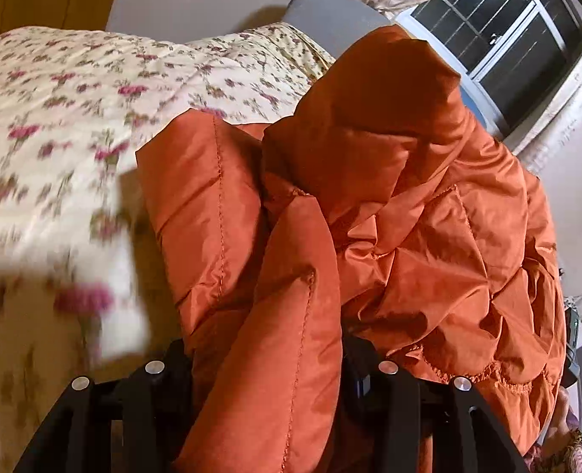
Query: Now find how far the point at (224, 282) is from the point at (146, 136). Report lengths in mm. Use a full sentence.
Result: The segment joining the point at (146, 136) and the point at (224, 282) has a length of 146 millimetres.
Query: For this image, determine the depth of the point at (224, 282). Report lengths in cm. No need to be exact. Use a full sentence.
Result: Looking through the camera, the point at (224, 282) is about 10 centimetres away.
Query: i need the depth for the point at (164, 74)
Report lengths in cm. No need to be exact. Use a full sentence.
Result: Looking through the camera, the point at (164, 74) is about 23 centimetres away.
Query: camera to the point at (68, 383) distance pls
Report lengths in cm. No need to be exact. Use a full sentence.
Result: The estimated depth of the point at (68, 383) from the camera is 6 centimetres.
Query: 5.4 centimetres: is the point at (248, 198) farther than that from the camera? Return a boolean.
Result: true
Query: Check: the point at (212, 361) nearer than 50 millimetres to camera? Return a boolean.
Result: false
